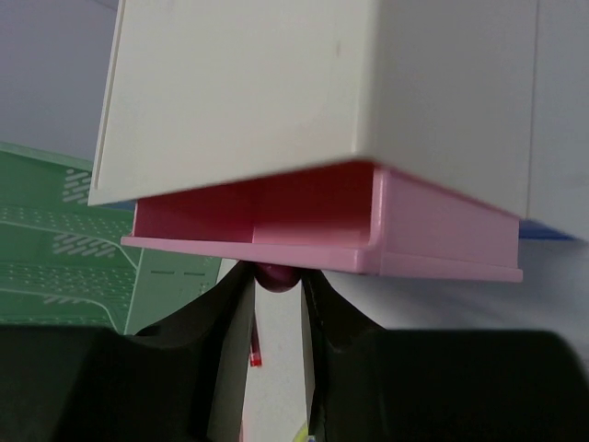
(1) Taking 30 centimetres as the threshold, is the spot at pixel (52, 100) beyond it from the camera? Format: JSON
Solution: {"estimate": true}
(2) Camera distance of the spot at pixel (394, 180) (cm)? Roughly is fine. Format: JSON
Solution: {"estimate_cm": 7}
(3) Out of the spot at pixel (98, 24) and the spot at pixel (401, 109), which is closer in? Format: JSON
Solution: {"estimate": "spot at pixel (401, 109)"}
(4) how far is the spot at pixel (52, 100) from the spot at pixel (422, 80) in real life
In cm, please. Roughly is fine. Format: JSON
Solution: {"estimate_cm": 77}
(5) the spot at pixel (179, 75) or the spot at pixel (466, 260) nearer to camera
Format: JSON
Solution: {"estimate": "spot at pixel (466, 260)"}
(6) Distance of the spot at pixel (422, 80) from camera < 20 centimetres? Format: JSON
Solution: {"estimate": true}
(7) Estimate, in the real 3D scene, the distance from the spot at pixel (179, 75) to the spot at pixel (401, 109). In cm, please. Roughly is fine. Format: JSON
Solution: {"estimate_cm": 10}
